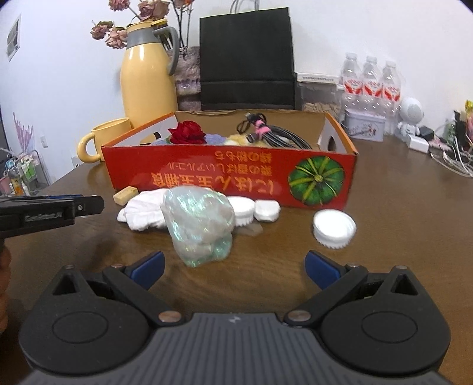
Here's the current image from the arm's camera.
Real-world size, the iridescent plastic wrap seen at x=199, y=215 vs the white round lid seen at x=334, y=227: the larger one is the iridescent plastic wrap.
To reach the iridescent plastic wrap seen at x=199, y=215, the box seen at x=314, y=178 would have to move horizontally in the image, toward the left.
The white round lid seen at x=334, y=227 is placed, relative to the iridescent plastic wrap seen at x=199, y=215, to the right in this shot.
